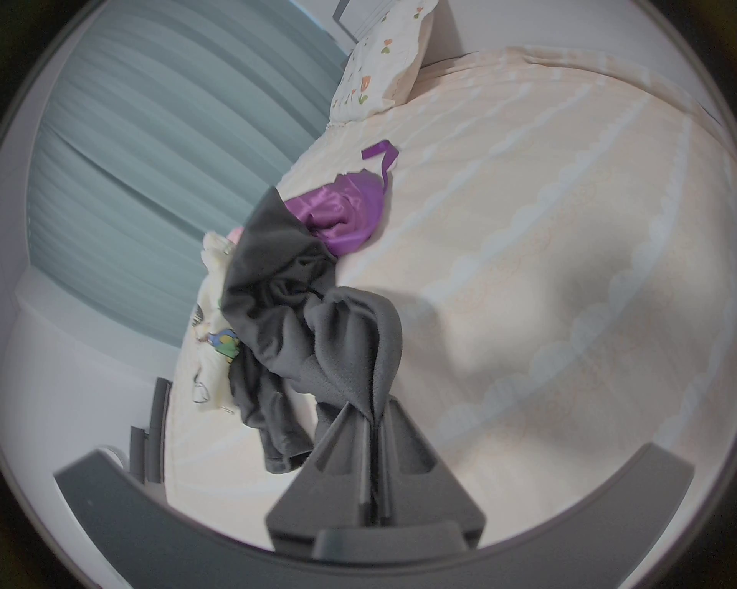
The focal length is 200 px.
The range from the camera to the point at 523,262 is 10.2 centimeters.
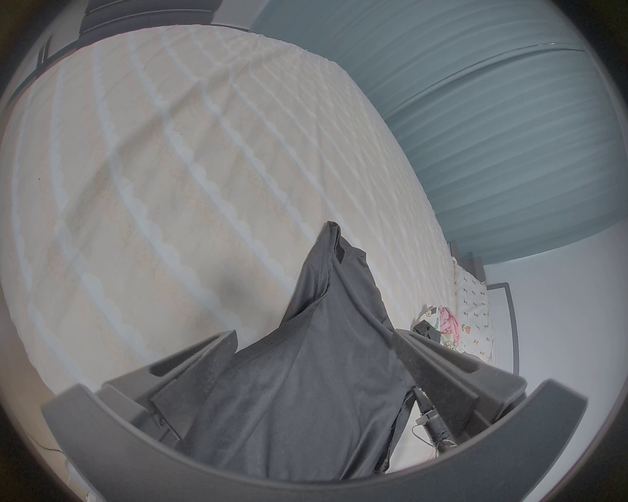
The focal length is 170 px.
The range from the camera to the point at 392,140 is 76.6 centimeters.
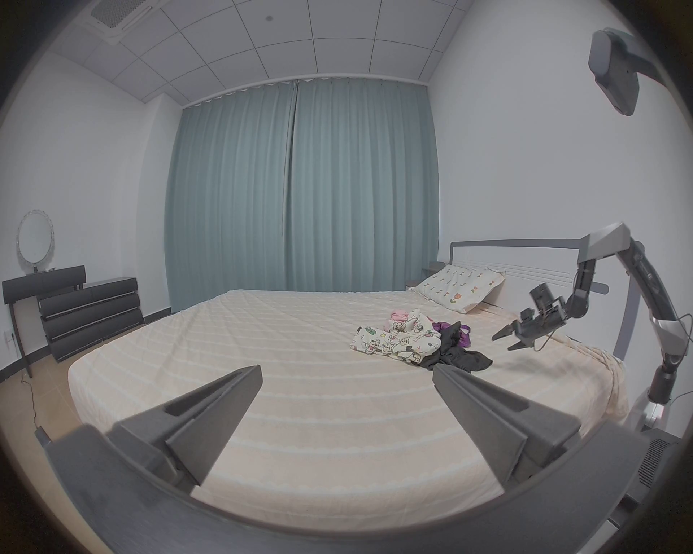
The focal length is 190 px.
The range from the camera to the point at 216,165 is 170.5 centimeters.
